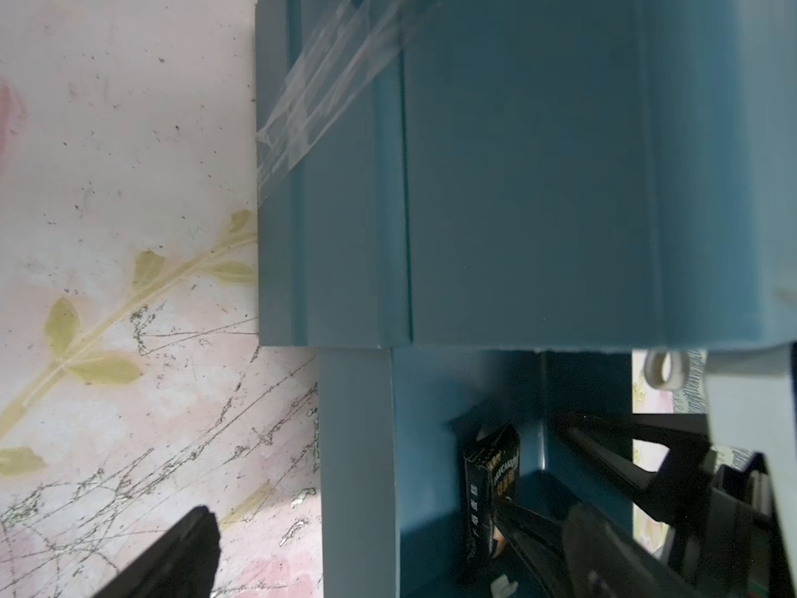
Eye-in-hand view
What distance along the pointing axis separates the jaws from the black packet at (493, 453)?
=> 93 mm
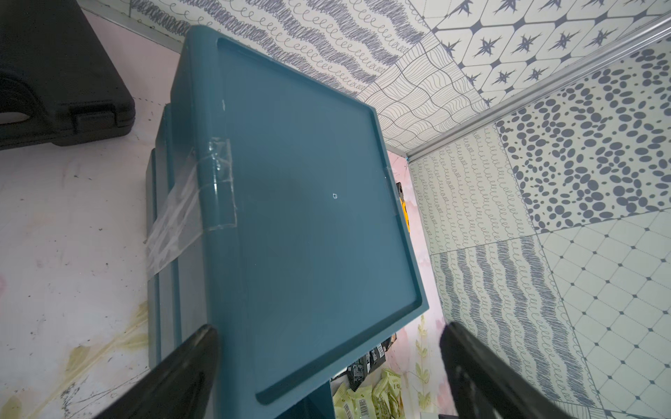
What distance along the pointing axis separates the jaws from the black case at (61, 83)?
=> 177 mm
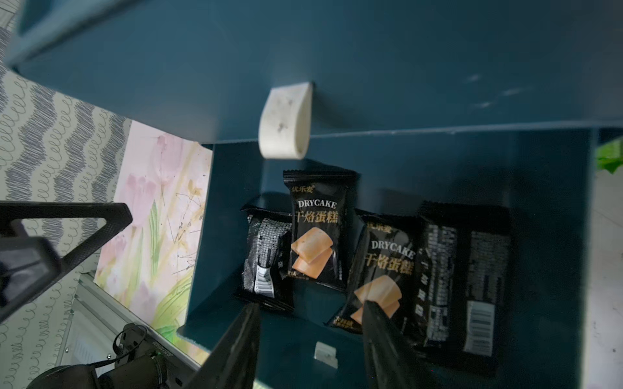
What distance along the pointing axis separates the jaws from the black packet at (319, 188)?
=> 78 mm
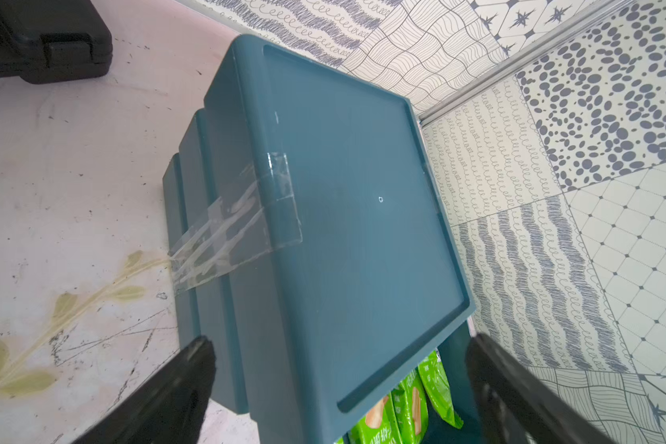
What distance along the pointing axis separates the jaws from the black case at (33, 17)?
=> 200 mm
